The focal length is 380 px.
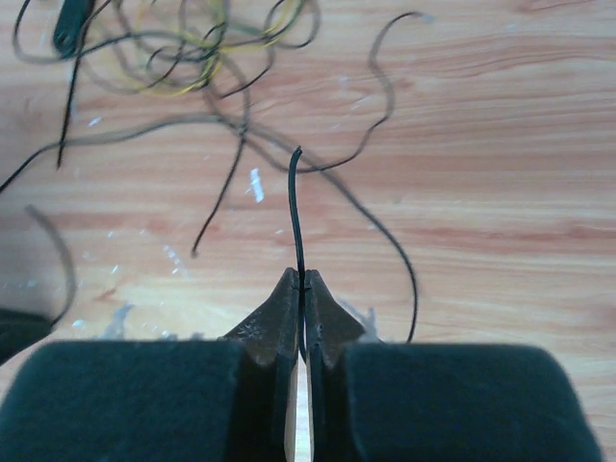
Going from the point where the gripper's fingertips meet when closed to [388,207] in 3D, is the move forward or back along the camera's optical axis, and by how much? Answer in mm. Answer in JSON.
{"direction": "forward", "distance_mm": 128}

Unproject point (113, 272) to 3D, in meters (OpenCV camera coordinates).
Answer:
(-0.161, 0.037, 0.311)

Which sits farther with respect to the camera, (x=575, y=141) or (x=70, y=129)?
(x=70, y=129)

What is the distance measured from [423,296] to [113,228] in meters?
0.26

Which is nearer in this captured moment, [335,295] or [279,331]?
[279,331]

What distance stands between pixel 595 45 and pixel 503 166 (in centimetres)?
10.2

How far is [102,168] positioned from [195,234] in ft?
0.34

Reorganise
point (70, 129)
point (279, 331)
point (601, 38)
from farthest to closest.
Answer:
point (70, 129) → point (601, 38) → point (279, 331)

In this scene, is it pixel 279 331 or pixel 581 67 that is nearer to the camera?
pixel 279 331

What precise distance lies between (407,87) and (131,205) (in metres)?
0.24

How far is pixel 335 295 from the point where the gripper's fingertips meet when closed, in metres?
0.14

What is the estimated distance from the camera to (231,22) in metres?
0.30

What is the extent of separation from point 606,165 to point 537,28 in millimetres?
108

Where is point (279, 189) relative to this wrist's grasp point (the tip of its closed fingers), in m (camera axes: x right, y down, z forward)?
(-0.014, -0.050, 0.142)

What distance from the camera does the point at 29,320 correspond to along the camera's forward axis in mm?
304

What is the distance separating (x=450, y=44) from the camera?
0.27 metres

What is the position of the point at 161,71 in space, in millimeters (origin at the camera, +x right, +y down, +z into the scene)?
(-120, -131, 310)

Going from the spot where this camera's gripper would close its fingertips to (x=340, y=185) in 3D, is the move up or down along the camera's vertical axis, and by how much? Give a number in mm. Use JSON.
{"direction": "up", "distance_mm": 52}

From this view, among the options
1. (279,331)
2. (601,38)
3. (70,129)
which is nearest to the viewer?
(279,331)

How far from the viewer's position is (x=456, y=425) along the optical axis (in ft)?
0.10

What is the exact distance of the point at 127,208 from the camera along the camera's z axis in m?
0.31

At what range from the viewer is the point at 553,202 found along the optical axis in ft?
0.85

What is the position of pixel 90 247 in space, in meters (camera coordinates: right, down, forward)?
(-0.182, 0.016, 0.315)

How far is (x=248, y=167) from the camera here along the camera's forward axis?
29.5 cm

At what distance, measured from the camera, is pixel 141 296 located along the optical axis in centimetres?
30.7

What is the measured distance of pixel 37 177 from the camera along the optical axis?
326 mm

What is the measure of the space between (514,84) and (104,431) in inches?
12.32
